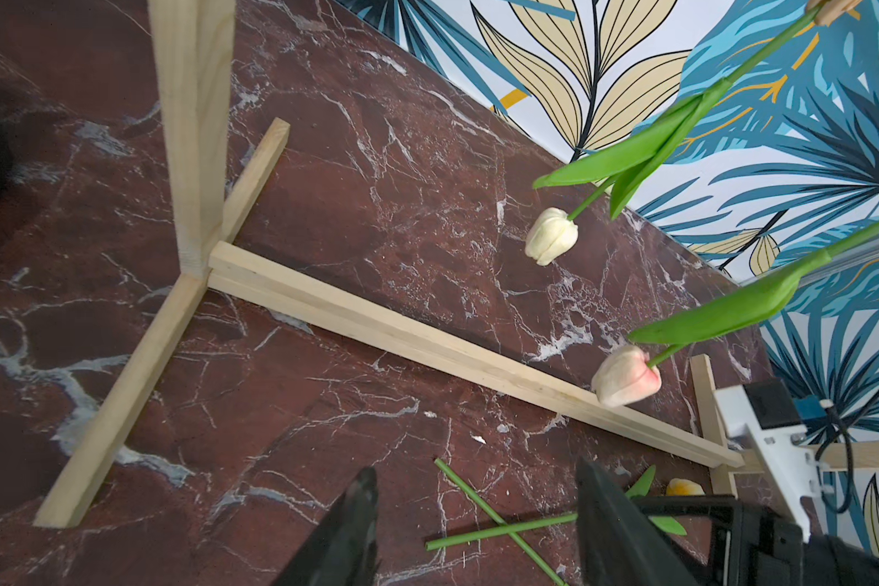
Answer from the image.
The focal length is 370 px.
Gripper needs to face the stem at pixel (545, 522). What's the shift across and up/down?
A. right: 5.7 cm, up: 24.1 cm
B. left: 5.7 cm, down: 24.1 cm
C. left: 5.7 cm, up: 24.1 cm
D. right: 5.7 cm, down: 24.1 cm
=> D
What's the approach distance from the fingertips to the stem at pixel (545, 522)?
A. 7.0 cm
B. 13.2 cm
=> B
